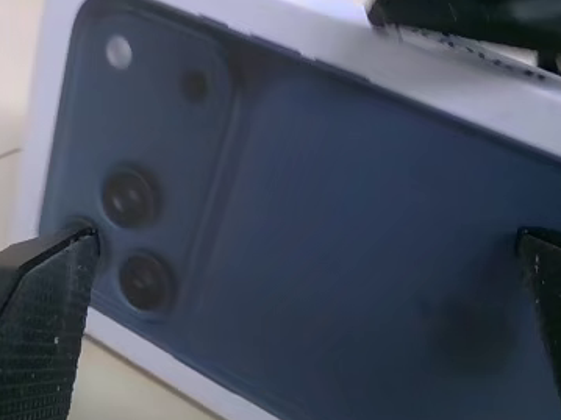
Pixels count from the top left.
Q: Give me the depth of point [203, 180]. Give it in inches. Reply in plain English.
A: Point [203, 180] lies at roughly 5.1 inches from the camera.
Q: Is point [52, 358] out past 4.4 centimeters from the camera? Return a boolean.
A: true
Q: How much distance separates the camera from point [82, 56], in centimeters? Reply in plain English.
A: Seen from the camera, point [82, 56] lies at a depth of 13.3 centimeters.
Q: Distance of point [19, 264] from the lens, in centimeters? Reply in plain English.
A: The distance between the lens and point [19, 264] is 7.6 centimeters.
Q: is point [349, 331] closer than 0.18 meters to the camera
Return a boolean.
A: true
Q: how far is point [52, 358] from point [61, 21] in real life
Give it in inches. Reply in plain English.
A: In the real scene, point [61, 21] and point [52, 358] are separated by 3.2 inches, point to point.
